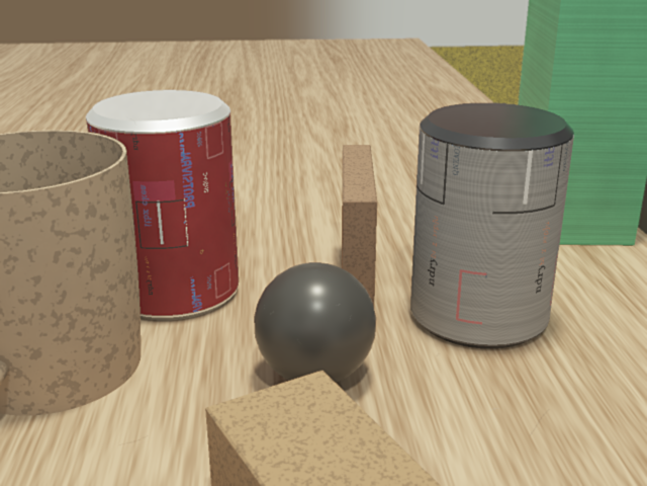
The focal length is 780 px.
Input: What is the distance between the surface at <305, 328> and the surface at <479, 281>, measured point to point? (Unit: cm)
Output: 9.5
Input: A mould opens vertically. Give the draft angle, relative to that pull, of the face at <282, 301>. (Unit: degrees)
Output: 42
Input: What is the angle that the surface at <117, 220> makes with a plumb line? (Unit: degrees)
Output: 0
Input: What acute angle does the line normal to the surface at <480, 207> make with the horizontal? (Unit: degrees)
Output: 0
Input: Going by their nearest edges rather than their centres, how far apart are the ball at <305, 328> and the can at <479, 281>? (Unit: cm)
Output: 4.0
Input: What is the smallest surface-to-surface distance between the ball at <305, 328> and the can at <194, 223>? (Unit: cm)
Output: 5.4
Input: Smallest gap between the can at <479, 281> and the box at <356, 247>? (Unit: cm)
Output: 2.0
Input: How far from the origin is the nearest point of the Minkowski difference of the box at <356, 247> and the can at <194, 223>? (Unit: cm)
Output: 5.9
